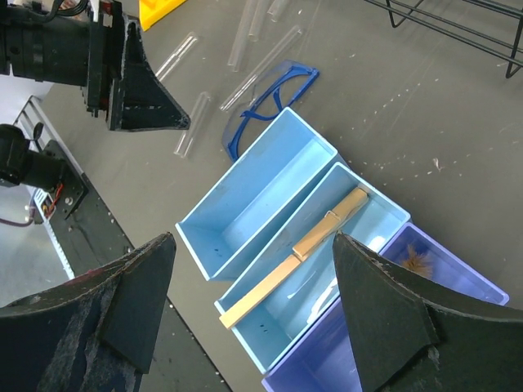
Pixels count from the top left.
how far till the fingertips are even with the small brush
Tell me briefly.
Answer:
About 47 millimetres.
Is the wooden test-tube clamp positioned to the left or right of the gripper in this frame? Answer in a sentence.
Answer:
I'm going with right.
Gripper needs to go left or right to reach the purple-blue bin seen at [319, 365]? Answer in a sentence.
Answer:
The answer is right.
By how much, and which way, is the small brush off to the side of the gripper? Tell me briefly.
Answer:
Looks like 132 millimetres to the right.
how far in front of the tool tip is the wooden test-tube clamp, along the approach
Tell me briefly.
Answer:
100 millimetres ahead.
